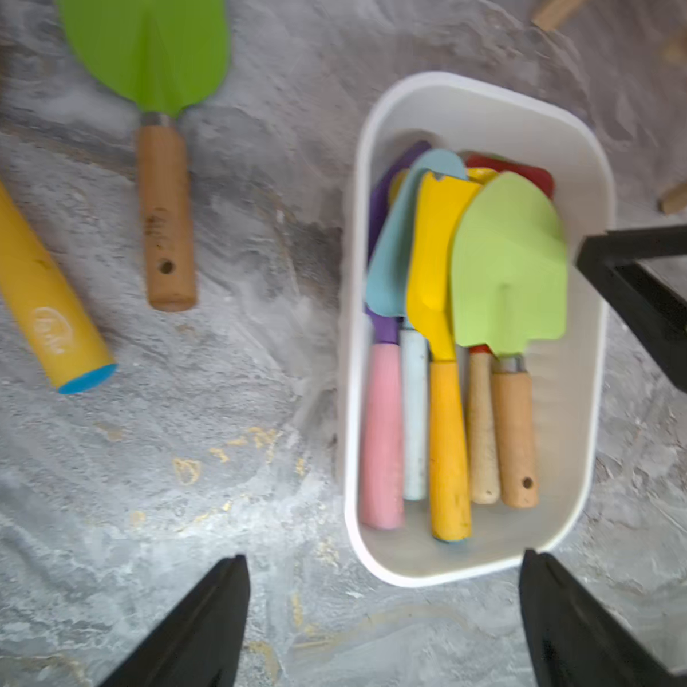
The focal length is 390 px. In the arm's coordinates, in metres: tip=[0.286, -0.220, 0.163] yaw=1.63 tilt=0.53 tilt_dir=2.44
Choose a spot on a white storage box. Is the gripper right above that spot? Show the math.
White storage box: pixel (461, 113)
Spot straight below the gripper: (291, 417)
Gap right in the picture ~ 0.078 m
Gap up in the picture ~ 0.154 m
Picture right, in the arm's axes = (cos(yaw), sin(yaw)) = (cos(1.63), sin(1.63)) = (-0.059, 0.998)
Picture up, in the arm's axes = (-sin(yaw), cos(yaw)) = (-0.998, -0.059)
Move = gap right * picture right + gap up * picture up = 0.078 * (-0.059, 0.998) + 0.154 * (-0.998, -0.059) = (-0.158, 0.069) m
Target = tip + move = (0.286, -0.220) + (-0.158, 0.069) = (0.128, -0.151) m
Distance to move = sqrt((-0.158)**2 + 0.069**2) = 0.172 m
Lined up (within 0.02 m)? 0.172 >= 0.02, so no
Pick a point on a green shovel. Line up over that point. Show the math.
Green shovel: pixel (151, 46)
Spot straight below the gripper: (291, 417)
Gap right in the picture ~ -0.063 m
Gap up in the picture ~ 0.181 m
Picture right, in the arm's axes = (cos(yaw), sin(yaw)) = (cos(1.63), sin(1.63)) = (-0.059, 0.998)
Picture up, in the arm's axes = (-sin(yaw), cos(yaw)) = (-0.998, -0.059)
Move = gap right * picture right + gap up * picture up = -0.063 * (-0.059, 0.998) + 0.181 * (-0.998, -0.059) = (-0.177, -0.074) m
Target = tip + move = (0.286, -0.220) + (-0.177, -0.074) = (0.109, -0.294) m
Distance to move = sqrt((-0.177)**2 + (-0.074)**2) = 0.192 m
Lined up to begin with (within 0.02 m)? 0.192 >= 0.02, so no
